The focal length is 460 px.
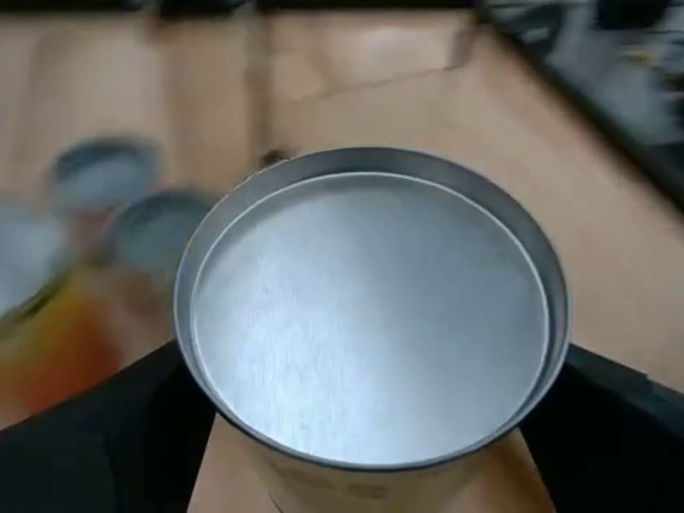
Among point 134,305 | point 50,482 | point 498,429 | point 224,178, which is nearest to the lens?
point 50,482

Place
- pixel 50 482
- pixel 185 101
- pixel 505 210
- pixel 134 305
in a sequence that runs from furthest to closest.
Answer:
pixel 185 101, pixel 134 305, pixel 505 210, pixel 50 482

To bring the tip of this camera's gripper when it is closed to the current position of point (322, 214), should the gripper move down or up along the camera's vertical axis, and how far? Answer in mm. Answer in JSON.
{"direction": "up", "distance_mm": 28}

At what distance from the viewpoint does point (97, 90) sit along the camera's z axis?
41.4 centimetres

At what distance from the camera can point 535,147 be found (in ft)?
1.196

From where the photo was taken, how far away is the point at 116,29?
0.491 m

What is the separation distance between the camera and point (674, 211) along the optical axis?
1.340ft

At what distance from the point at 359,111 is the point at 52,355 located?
27.0cm

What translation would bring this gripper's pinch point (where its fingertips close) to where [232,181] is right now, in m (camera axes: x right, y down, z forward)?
(-0.091, -0.078, 0.249)

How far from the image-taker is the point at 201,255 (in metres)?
0.092

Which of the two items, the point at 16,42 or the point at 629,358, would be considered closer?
the point at 629,358

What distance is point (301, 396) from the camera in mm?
75

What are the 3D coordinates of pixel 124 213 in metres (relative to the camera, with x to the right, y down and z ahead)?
(-0.121, -0.024, 0.251)

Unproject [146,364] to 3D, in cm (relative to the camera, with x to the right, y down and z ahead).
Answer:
(-3.5, 1.9, 8.0)

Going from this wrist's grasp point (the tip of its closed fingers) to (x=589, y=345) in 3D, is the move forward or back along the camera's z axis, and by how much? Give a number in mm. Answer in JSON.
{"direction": "forward", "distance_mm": 142}

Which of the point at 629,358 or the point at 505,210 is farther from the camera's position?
the point at 629,358

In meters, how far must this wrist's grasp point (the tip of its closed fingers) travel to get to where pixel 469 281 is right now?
0.031

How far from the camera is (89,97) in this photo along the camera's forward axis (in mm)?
405

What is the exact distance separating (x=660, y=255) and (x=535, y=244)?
0.891ft

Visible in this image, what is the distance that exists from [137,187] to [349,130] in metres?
0.157

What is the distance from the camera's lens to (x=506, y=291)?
8.8 centimetres

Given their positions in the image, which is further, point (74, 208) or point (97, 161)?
point (97, 161)

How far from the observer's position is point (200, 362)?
0.259ft

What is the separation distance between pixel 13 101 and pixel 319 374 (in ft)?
1.462

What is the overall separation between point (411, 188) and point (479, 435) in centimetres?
5.4

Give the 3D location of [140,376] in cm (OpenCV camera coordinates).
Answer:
(-3.3, 2.0, 7.4)

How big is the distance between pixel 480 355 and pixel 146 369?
57 mm
